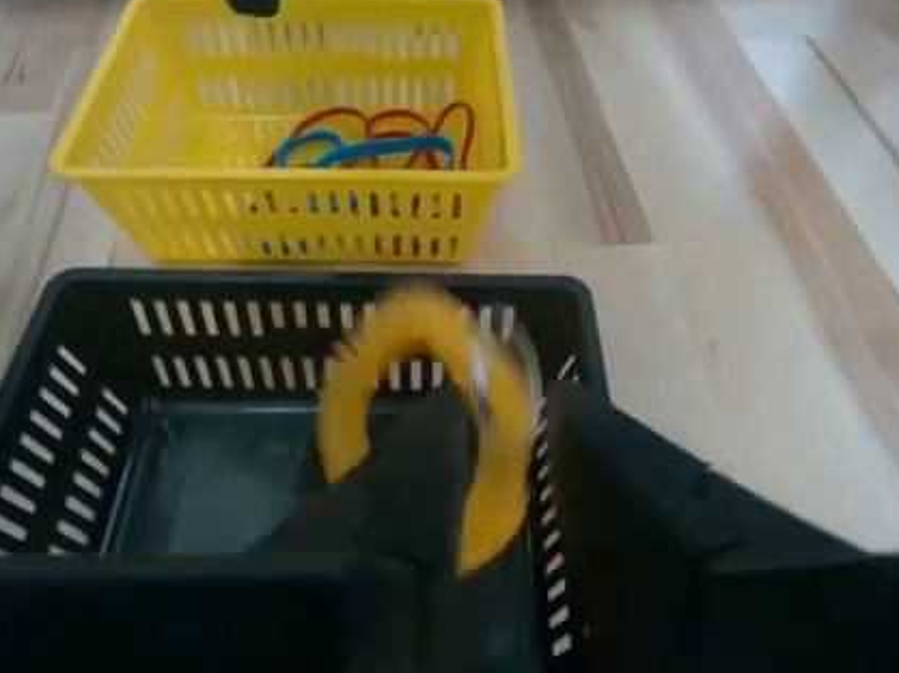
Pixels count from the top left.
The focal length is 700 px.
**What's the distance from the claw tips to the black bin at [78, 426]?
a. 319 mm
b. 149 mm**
b. 149 mm

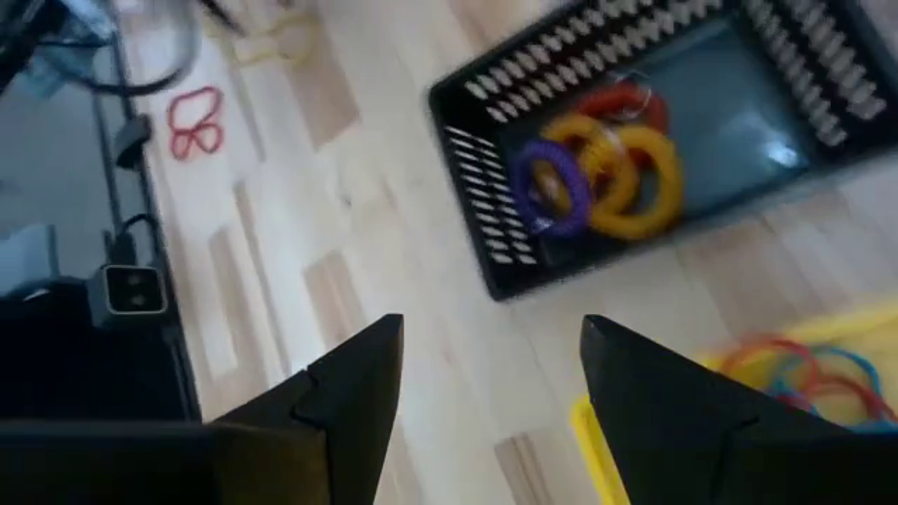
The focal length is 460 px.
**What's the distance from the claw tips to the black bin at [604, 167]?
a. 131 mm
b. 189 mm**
a. 131 mm

